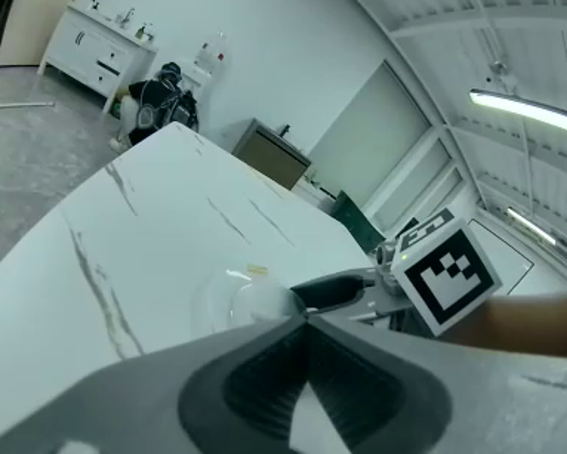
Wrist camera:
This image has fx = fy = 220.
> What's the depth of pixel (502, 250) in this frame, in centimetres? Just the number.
227.6
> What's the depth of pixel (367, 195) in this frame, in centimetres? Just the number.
373.8
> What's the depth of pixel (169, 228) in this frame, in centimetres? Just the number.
24.9
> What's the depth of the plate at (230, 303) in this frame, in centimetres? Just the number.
21.6
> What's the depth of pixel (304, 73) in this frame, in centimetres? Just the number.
237.9
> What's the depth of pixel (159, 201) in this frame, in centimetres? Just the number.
26.9
